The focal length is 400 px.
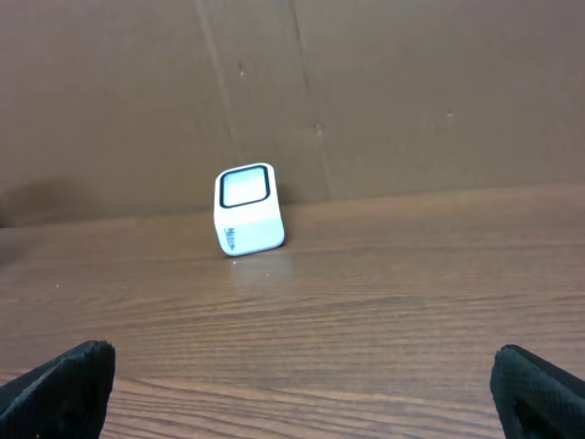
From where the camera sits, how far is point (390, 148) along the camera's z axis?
0.586 meters

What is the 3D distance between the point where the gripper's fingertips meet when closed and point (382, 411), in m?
0.226

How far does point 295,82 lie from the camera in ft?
1.915

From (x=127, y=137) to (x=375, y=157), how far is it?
1.463ft

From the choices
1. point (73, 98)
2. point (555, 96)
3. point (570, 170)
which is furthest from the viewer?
point (73, 98)

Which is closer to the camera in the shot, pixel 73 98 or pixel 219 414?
pixel 219 414

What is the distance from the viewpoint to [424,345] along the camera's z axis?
33.1cm

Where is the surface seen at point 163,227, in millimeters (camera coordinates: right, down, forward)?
(-227, 14, 706)

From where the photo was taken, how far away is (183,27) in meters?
0.595

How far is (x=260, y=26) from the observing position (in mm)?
561

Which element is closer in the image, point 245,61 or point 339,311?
point 339,311

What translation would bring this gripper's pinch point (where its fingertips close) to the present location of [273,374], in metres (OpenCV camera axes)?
(-0.019, 0.099, 0.245)

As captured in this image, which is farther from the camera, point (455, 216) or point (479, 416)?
point (455, 216)

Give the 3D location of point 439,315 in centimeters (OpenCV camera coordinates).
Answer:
(13.5, 8.8, 35.8)

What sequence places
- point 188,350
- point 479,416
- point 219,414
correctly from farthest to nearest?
point 188,350
point 219,414
point 479,416

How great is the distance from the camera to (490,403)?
272mm

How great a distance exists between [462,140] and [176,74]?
1.480ft

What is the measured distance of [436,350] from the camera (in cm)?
32.3

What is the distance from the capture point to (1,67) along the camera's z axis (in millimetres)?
732

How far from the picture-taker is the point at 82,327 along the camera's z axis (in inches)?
18.53

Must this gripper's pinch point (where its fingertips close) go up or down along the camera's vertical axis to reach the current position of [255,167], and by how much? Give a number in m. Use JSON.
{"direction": "up", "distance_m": 0.112}

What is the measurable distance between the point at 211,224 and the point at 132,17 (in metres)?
0.344

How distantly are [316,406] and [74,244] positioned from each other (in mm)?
599

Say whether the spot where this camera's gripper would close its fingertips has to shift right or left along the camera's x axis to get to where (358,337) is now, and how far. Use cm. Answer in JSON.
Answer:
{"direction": "right", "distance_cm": 5.8}

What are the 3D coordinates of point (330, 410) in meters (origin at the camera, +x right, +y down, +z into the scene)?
(0.029, 0.144, 0.296)

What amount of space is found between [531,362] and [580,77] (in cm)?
54.3

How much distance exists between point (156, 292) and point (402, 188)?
1.265ft
